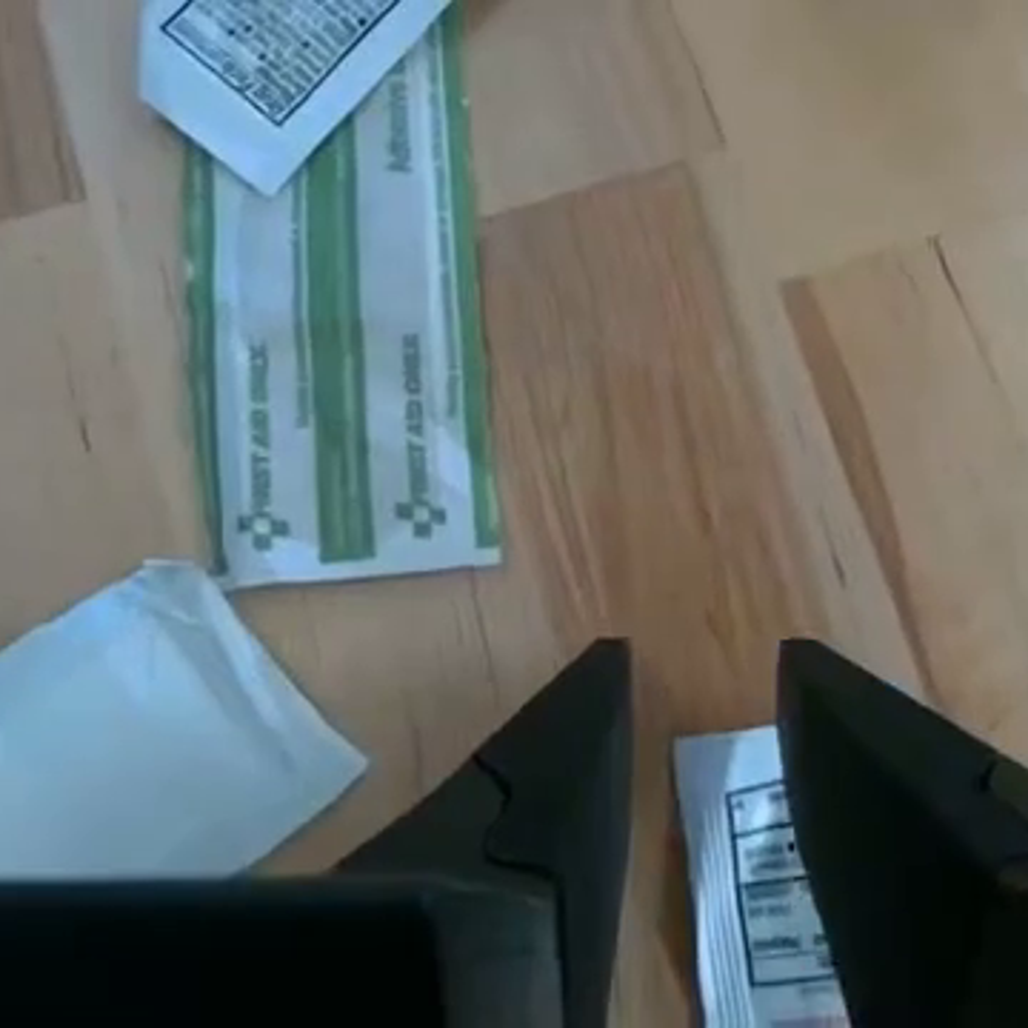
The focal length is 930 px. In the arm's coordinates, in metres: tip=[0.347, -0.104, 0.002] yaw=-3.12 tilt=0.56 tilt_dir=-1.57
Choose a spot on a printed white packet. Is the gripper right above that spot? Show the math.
Printed white packet: at (738, 855)
Spot straight below the gripper: (706, 673)
Offset right in the image: about 0.005 m
Offset up in the image: about -0.023 m
Image right, in the arm's axes = (cos(yaw), sin(yaw)) = (cos(-3.12), sin(-3.12)) = (-1.000, -0.022)
Image up, in the arm's axes = (-sin(yaw), cos(yaw)) = (0.022, -1.000)
Move = offset right * image right + offset up * image up = 0.005 * (-1.000, -0.022) + (-0.023) * (0.022, -1.000) = (-0.006, 0.023) m
New position = tip + move = (0.347, -0.104) + (-0.006, 0.023) = (0.341, -0.081) m
Distance to move = sqrt((-0.006)^2 + 0.023^2) = 0.024 m
Lined up (within 0.02 m)? 0.024 >= 0.02, so no
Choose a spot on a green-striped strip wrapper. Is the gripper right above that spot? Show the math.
Green-striped strip wrapper: at (352, 341)
Spot straight below the gripper: (706, 673)
Offset right in the image: about -0.048 m
Offset up in the image: about 0.044 m
Image right, in the arm's axes = (cos(yaw), sin(yaw)) = (cos(-3.12), sin(-3.12)) = (-1.000, -0.022)
Image up, in the arm's axes = (-sin(yaw), cos(yaw)) = (0.022, -1.000)
Move = offset right * image right + offset up * image up = -0.048 * (-1.000, -0.022) + 0.044 * (0.022, -1.000) = (0.049, -0.043) m
New position = tip + move = (0.347, -0.104) + (0.049, -0.043) = (0.396, -0.147) m
Distance to move = sqrt(0.049^2 + (-0.043)^2) = 0.065 m
Lined up (within 0.02 m)? 0.065 >= 0.02, so no
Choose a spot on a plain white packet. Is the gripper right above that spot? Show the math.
Plain white packet: at (12, 746)
Spot straight below the gripper: (706, 673)
Offset right in the image: about -0.088 m
Offset up in the image: about -0.009 m
Image right, in the arm's axes = (cos(yaw), sin(yaw)) = (cos(-3.12), sin(-3.12)) = (-1.000, -0.022)
Image up, in the arm's axes = (-sin(yaw), cos(yaw)) = (0.022, -1.000)
Move = offset right * image right + offset up * image up = -0.088 * (-1.000, -0.022) + (-0.009) * (0.022, -1.000) = (0.088, 0.011) m
New position = tip + move = (0.347, -0.104) + (0.088, 0.011) = (0.435, -0.093) m
Distance to move = sqrt(0.088^2 + 0.011^2) = 0.089 m
Lined up (within 0.02 m)? 0.089 >= 0.02, so no
